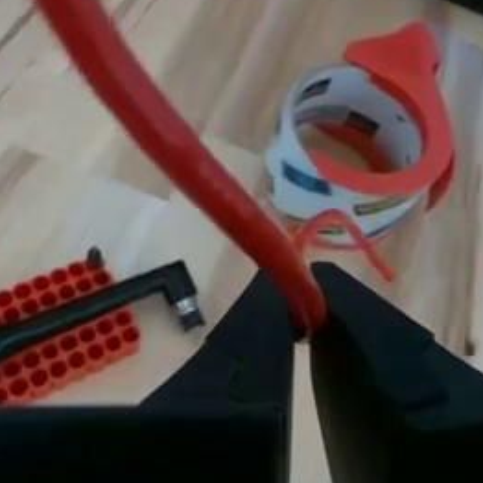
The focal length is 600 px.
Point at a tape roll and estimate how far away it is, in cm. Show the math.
Position in the image: (365, 100)
Endpoints: (343, 55), (373, 239)
Span in the image = sqrt((373 - 343)^2 + (239 - 55)^2) = 186 px
Real span ≈ 9.8 cm
Depth = focal length * real span / span in the image = 600 * 9.8 / 186 = 31.6 cm
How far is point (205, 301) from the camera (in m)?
0.282
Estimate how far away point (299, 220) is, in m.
0.307
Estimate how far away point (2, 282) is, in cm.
26.6
